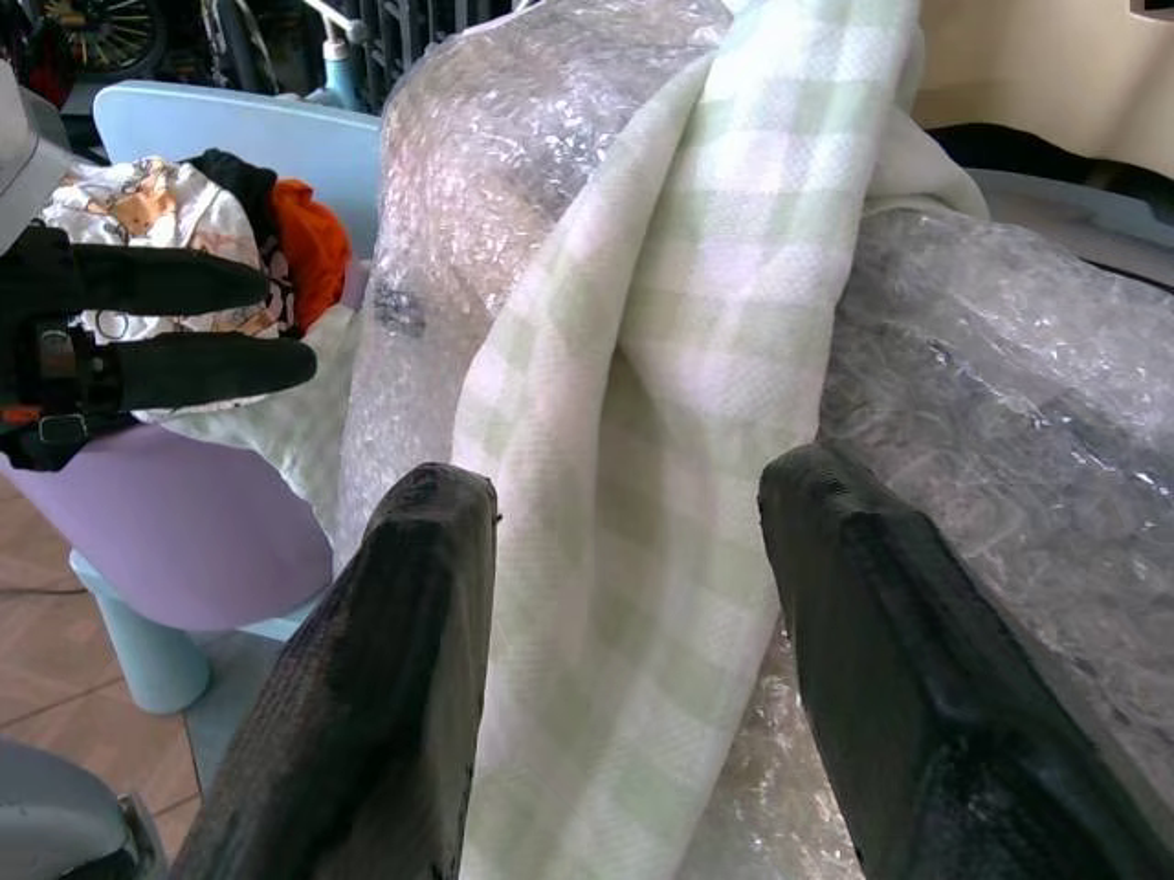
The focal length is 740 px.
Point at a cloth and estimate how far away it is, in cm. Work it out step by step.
Location: (316, 246)
Edges: (286, 256), (347, 243)
Size in pixels = √((347 − 286)² + (256 − 243)²) = 62 px
Real size ≈ 4.7 cm
Distance from the camera = focal length × real size ÷ size in pixels = 740 × 4.7 ÷ 62 = 56.1 cm
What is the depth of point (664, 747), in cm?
14.0
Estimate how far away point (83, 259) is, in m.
0.244
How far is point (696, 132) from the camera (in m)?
0.166
